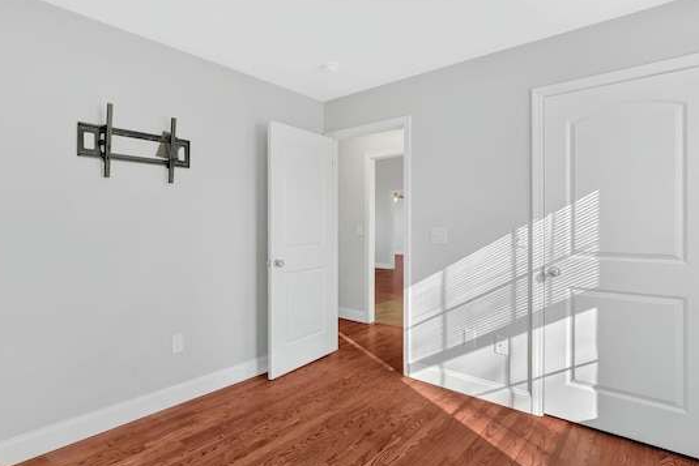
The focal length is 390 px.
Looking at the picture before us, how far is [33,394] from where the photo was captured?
2.04 meters

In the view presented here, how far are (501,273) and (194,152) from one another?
7.65 ft

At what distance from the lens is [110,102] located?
232 centimetres

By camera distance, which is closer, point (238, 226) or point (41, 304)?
point (41, 304)

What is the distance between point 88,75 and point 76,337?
5.02ft

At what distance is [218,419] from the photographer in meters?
2.49

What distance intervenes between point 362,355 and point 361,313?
1192 millimetres

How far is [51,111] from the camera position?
209 cm

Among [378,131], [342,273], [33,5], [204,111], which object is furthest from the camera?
[342,273]

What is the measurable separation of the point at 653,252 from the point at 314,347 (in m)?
2.57

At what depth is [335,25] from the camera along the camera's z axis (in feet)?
7.68

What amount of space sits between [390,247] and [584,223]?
8260mm

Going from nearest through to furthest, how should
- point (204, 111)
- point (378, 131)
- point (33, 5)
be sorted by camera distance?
point (33, 5) < point (204, 111) < point (378, 131)

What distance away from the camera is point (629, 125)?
2247mm

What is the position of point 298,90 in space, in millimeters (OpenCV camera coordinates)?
(-466, -1295, 3501)

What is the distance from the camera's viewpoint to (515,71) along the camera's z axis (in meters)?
2.64

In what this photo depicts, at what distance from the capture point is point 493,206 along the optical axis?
2.74 meters

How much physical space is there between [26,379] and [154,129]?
161 centimetres

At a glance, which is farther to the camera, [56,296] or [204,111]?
[204,111]

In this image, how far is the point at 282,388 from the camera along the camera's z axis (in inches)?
117

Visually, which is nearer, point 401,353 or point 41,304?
point 41,304

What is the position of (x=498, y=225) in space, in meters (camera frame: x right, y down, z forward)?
(1.03, -0.06, 2.72)

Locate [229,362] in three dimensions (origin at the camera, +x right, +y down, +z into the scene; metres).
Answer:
(-0.94, 1.01, 3.02)
